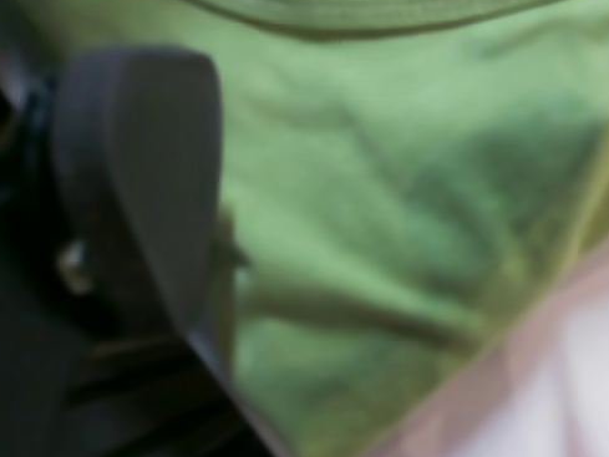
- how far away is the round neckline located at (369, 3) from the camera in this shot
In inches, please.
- 5.4 inches, roughly.
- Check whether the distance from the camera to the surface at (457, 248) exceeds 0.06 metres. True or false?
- true
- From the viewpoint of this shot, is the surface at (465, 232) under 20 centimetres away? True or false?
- true
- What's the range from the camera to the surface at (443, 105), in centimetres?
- Close to 13.2 centimetres.
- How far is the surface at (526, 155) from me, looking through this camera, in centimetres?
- The surface at (526, 155) sits about 12.6 centimetres away.
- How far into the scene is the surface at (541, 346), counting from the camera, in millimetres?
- Around 162 millimetres.
